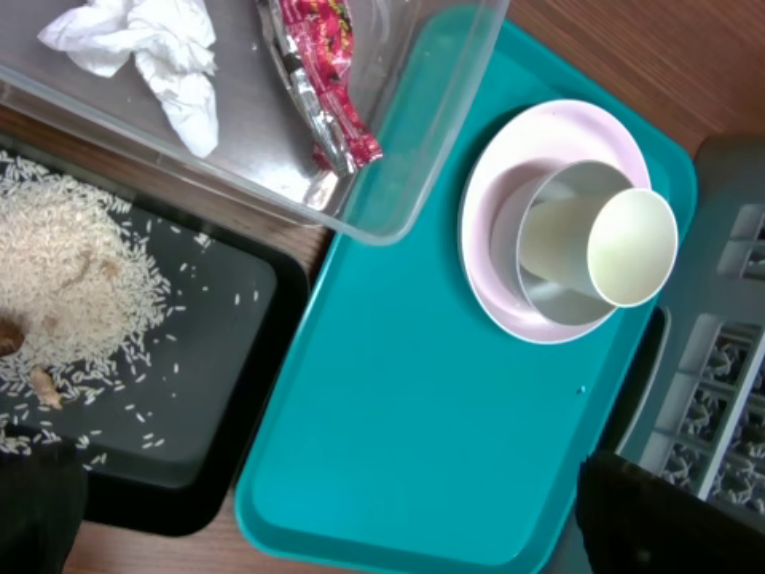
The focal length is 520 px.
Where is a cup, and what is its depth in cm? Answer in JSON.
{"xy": [598, 233], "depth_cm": 31.7}
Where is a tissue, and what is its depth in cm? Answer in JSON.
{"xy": [160, 31], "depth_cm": 24.6}
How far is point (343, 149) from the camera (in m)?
0.302
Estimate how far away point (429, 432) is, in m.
0.411
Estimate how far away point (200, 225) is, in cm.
32.5
